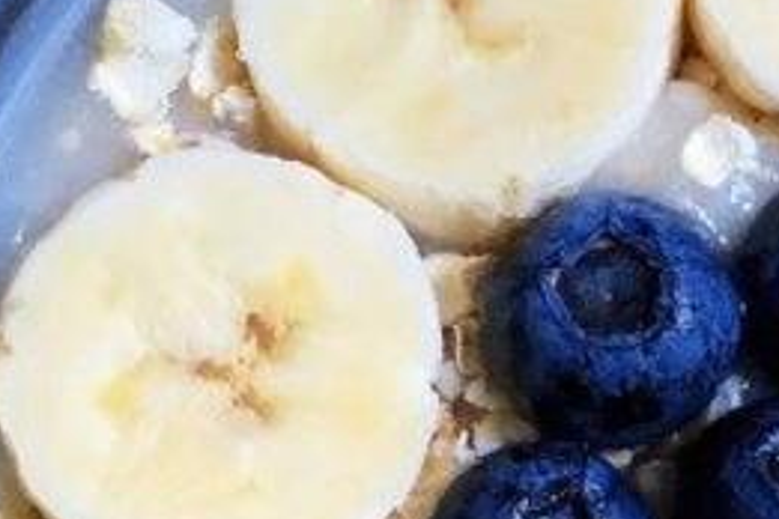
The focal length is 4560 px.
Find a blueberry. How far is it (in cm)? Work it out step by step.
Location: (610, 320)
Endpoints: (482, 311), (738, 329)
Size in the image = √((738 - 482)² + (329 - 311)²) = 257 px
True size ≈ 1.7 cm
Depth = focal length × true size / size in the image = 4560 × 1.7 / 257 = 30.2 cm
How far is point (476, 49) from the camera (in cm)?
30.3
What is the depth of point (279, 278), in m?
0.299
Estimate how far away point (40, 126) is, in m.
0.303
